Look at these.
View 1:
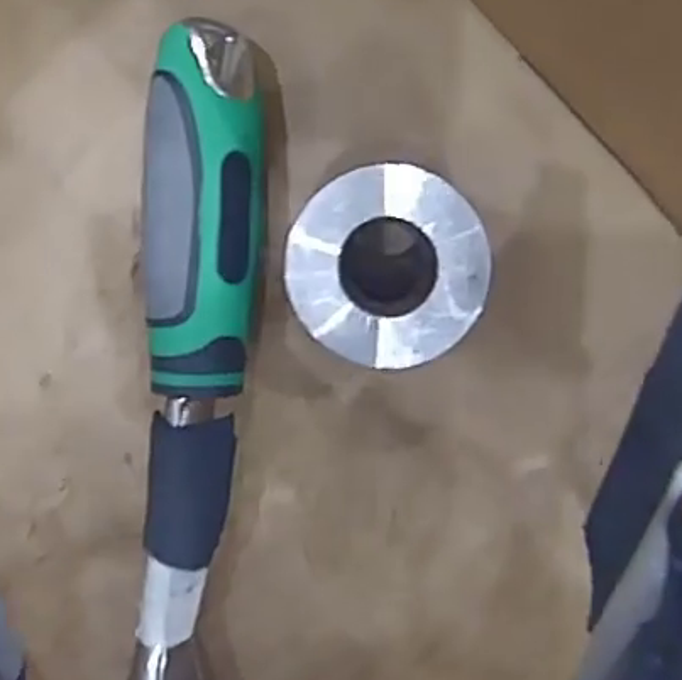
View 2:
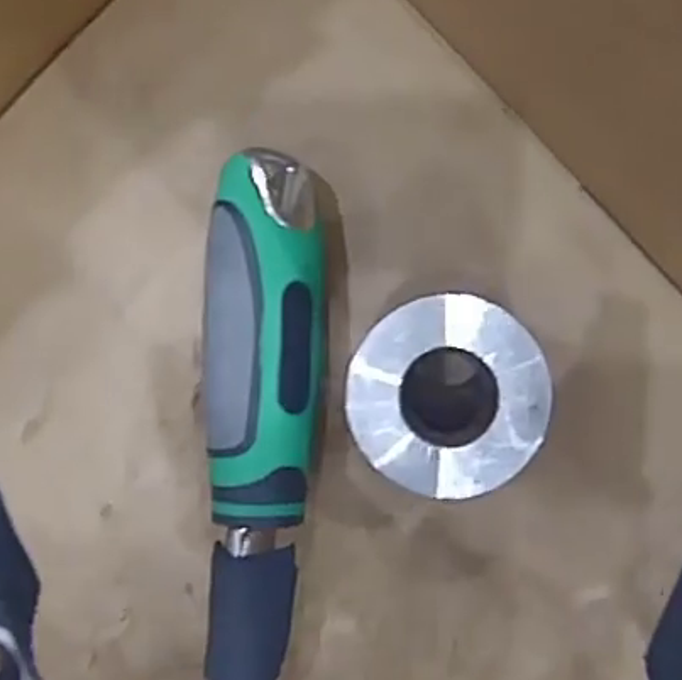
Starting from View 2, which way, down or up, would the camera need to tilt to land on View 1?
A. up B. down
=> B
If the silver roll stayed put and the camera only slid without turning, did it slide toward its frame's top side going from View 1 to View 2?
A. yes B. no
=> A
